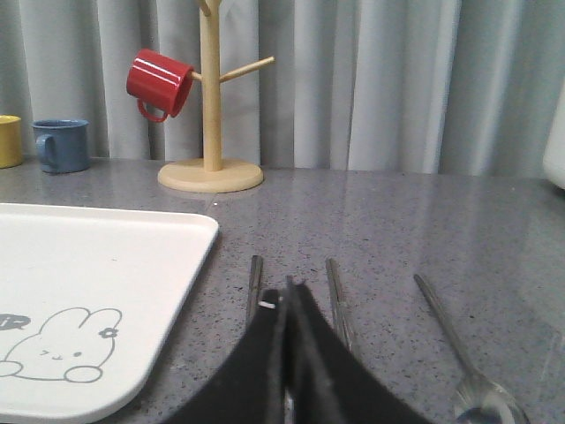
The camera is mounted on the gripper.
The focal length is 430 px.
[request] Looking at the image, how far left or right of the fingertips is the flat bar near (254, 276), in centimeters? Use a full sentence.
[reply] Measured sideways from the fingers, the position of the flat bar near (254, 276) is 2.5 cm to the left.
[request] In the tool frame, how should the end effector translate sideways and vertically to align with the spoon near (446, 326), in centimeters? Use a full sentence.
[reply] To center the spoon near (446, 326) on the tool axis, the gripper moves 11.0 cm to the right and 11.5 cm down.
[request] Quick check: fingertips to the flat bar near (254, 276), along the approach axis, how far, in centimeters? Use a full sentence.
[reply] The approach-axis offset between the TCP and the flat bar near (254, 276) is 21.7 cm.
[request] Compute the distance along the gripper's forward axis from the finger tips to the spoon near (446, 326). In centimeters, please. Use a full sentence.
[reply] Ignoring sideways offset, the spoon near (446, 326) is ahead of the fingertips along the gripper's axis by 15.5 cm.
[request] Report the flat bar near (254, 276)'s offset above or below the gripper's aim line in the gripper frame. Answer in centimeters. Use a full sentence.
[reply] The up/down offset of the flat bar near (254, 276) from the tool axis, in the gripper's own frame, is 11.3 cm down.
